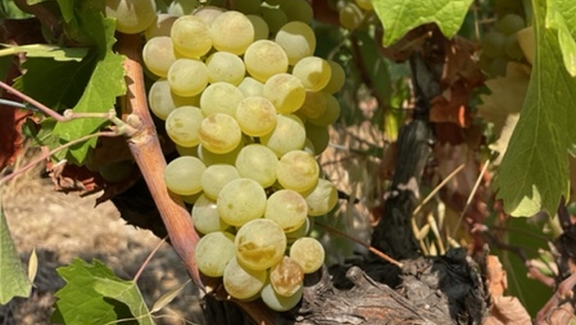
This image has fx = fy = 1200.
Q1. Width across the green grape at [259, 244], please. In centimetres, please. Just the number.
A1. 1.7

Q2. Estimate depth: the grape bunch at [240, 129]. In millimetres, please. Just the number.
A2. 425

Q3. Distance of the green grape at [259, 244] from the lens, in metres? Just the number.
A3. 0.407

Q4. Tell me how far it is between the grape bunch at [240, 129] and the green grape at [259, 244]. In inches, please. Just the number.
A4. 1.7

